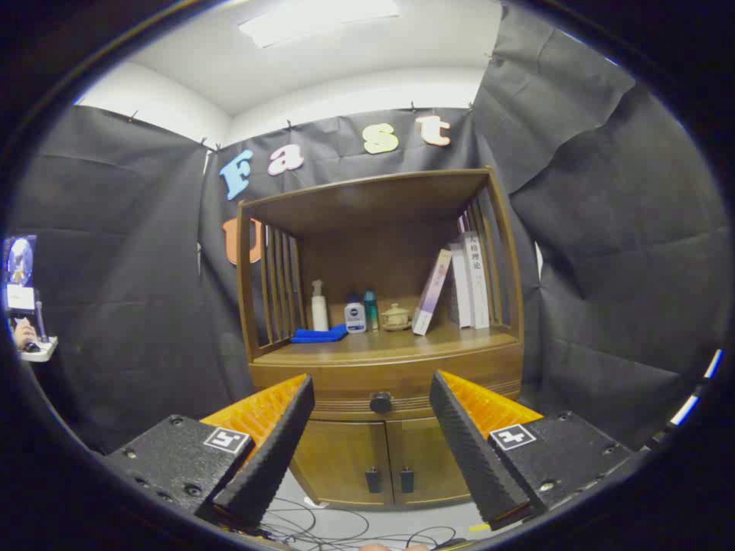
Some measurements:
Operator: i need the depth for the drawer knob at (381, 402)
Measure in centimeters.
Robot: 36.6 cm
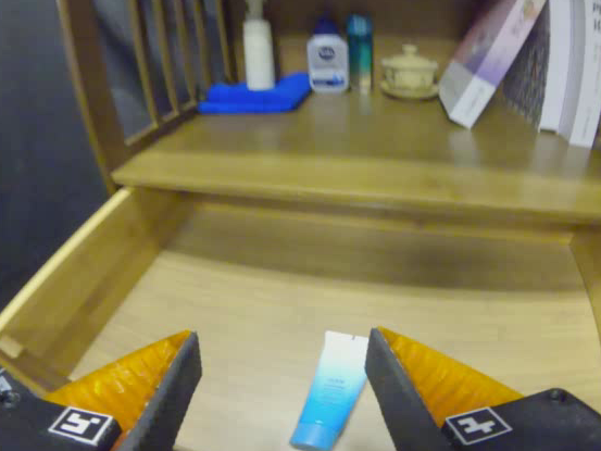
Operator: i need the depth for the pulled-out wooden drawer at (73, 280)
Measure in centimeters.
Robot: 25.8 cm
